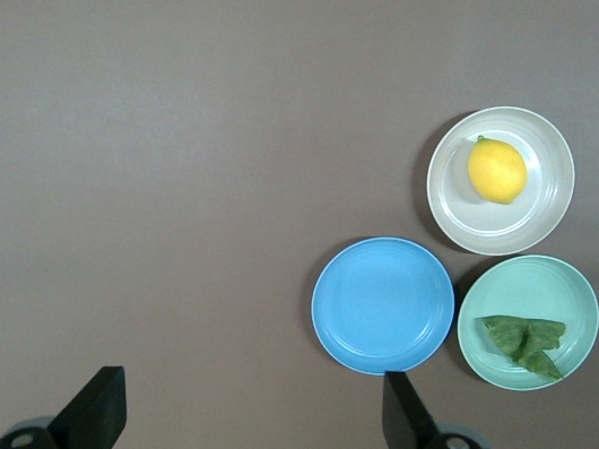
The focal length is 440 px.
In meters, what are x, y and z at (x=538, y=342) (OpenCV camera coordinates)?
(0.336, 0.165, 0.624)

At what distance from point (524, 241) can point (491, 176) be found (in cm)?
12.0

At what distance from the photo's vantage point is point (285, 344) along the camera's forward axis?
0.636 metres

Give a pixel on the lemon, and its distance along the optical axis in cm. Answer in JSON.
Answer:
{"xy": [496, 169], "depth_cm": 54.7}

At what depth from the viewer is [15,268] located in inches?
23.92

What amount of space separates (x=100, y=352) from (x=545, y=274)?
0.647m

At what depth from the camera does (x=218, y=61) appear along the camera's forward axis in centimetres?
58.1

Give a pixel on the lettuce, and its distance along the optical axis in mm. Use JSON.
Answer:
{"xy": [527, 338], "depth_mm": 629}

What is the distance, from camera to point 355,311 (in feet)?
2.052

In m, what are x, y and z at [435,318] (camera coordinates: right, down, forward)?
(0.191, 0.132, 0.622)

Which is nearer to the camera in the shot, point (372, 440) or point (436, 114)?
point (436, 114)

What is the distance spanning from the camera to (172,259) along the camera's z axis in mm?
614

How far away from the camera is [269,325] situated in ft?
2.070

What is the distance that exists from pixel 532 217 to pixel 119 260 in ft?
1.899

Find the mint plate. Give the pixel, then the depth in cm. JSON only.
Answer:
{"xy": [494, 372], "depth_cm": 63.3}

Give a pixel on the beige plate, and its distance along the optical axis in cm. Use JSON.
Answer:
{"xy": [550, 196], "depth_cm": 60.4}

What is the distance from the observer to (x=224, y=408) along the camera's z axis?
646mm

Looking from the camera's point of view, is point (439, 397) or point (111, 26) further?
point (439, 397)

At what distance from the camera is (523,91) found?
601 millimetres

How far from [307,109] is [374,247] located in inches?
8.24

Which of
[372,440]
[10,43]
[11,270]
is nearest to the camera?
[10,43]
